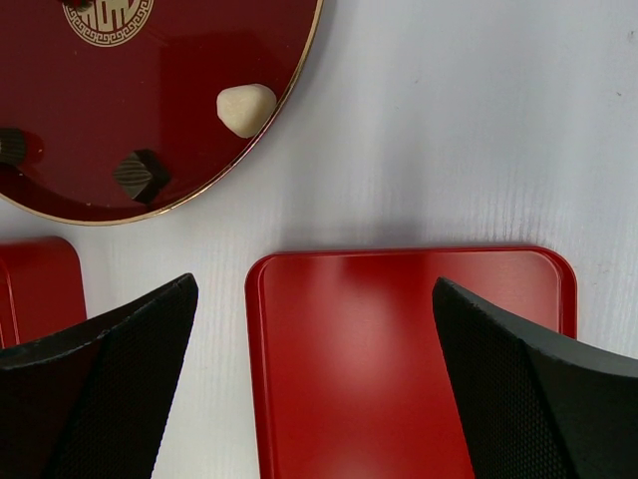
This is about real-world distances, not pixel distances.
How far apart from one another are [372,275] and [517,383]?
0.147 m

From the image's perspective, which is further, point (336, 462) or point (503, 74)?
point (336, 462)

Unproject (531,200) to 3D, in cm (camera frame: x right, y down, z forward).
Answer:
(11.6, -2.1, 21.2)

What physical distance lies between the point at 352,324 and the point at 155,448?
0.143 m

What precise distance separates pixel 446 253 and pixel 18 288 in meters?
0.255

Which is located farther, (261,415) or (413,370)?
(261,415)

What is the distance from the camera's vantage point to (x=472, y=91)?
212 mm

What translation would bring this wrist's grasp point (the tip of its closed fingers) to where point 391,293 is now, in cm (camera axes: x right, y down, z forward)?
(4.5, 1.5, 8.3)

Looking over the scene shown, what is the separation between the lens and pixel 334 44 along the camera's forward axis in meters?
0.225

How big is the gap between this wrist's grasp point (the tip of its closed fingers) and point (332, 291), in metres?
0.092

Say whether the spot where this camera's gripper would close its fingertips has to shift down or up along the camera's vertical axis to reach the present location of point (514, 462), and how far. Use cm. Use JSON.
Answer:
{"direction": "down", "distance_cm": 3.3}

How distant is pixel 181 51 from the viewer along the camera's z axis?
241 mm

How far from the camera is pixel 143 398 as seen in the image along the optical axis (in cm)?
10.7

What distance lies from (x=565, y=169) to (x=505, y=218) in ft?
0.128

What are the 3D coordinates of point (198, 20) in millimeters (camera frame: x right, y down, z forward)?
(-74, -133, 236)

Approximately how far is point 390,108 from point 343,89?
30 mm

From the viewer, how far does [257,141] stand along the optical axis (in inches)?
8.55

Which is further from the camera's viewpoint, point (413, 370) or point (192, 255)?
point (192, 255)

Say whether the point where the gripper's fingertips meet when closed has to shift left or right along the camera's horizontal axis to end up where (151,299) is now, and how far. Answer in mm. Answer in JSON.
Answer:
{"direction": "left", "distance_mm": 49}

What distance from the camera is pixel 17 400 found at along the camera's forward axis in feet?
0.206

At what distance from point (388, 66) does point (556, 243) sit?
0.445ft

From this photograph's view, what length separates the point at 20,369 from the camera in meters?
0.064

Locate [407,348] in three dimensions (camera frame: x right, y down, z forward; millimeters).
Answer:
(52, 66, 234)

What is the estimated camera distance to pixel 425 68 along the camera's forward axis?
216mm

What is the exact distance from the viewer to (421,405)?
0.236 m
